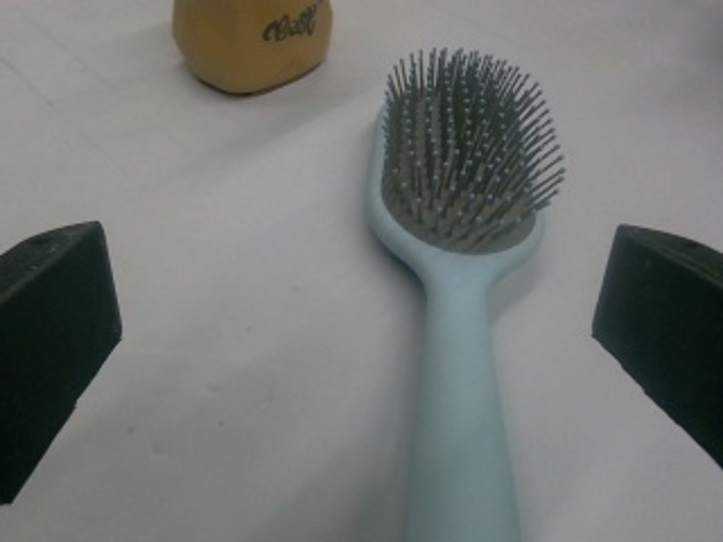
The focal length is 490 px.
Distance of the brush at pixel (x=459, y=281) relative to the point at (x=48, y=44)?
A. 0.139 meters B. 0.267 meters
B
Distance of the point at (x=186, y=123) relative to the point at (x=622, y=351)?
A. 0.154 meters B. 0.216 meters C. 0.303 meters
B
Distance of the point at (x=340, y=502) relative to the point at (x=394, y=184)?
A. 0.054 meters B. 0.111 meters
B
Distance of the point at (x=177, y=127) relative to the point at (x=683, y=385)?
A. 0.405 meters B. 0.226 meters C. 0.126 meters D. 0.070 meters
B
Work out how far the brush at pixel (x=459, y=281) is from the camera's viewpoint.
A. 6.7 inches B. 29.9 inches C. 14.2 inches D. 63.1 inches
A
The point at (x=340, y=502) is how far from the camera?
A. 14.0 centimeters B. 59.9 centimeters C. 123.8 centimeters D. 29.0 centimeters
A
